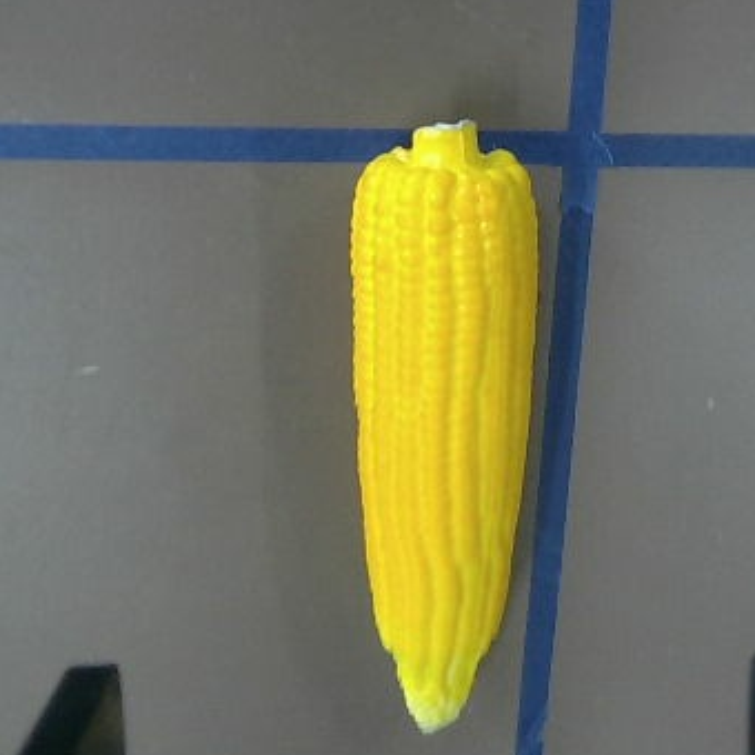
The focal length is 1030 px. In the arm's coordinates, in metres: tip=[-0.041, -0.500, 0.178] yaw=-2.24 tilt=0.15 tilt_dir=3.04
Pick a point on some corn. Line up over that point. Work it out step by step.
Corn: at (443, 445)
Going straight down, the gripper lands at: (362, 419)
Gap right in the image ≈ 0.020 m
Gap up in the image ≈ -0.003 m
Image right, in the arm's axes = (cos(yaw), sin(yaw)) = (cos(-2.24), sin(-2.24)) = (-0.620, -0.784)
Image up, in the arm's axes = (-sin(yaw), cos(yaw)) = (0.784, -0.620)
Move = gap right × image right + gap up × image up = 0.020 × (-0.620, -0.784) + (-0.003) × (0.784, -0.620) = (-0.015, -0.014) m
Goal = tip + move = (-0.041, -0.500) + (-0.015, -0.014) = (-0.056, -0.514) m
Distance to move = √((-0.015)² + (-0.014)²) = 0.021 m
Already lined up (within 0.02 m)? 0.021 ≥ 0.02, so no
